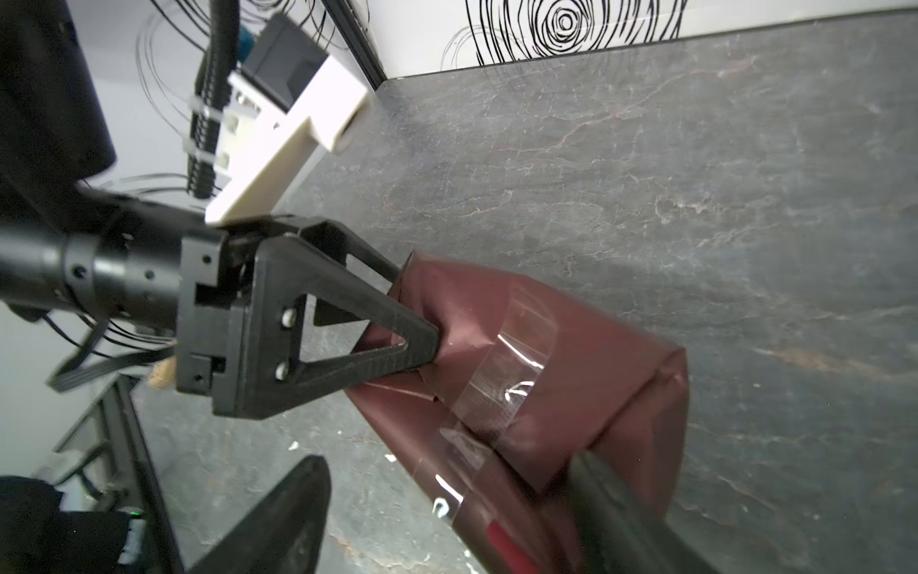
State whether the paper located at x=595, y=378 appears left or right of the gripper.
Right
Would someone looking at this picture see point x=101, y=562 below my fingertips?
Yes
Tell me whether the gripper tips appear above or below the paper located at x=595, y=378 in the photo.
Below
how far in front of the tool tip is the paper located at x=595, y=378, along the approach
2 cm
